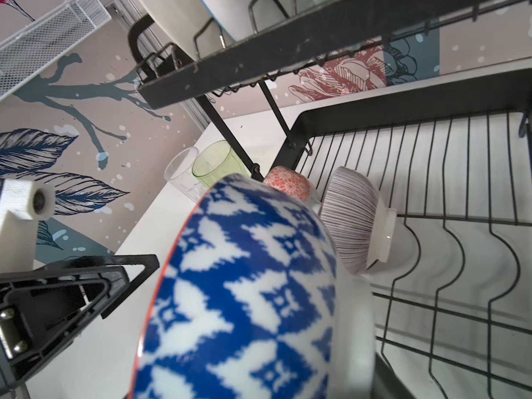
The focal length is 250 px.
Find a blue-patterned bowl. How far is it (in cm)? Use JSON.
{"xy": [232, 359], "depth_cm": 5.5}
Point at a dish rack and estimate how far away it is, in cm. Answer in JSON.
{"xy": [453, 147], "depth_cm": 30.2}
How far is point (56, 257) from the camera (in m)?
0.554
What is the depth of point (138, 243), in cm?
55.9
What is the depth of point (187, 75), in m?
0.154
